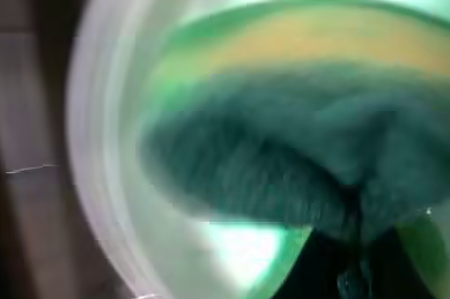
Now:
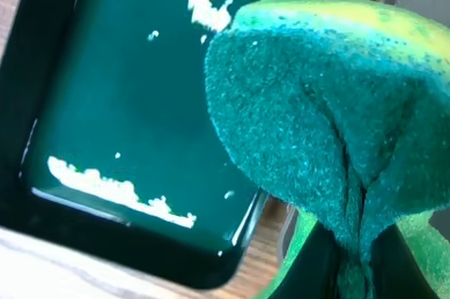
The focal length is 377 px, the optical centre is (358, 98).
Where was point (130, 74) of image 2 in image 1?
out of view
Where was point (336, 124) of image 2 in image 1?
moved
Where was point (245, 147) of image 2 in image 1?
moved
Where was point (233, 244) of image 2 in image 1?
out of view
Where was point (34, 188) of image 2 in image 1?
out of view
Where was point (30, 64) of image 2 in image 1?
out of view
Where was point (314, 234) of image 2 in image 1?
on the gripper
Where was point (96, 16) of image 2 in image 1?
out of view
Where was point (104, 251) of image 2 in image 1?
out of view
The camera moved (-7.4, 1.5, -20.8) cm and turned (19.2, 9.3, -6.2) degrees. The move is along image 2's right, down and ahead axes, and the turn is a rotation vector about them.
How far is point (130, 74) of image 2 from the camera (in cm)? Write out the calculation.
Match in image 1: out of view, so can't triangulate
Estimated depth ~ 27.5 cm
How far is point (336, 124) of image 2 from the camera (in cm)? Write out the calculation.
Match in image 1: it moved, so can't triangulate
Estimated depth ~ 7.4 cm
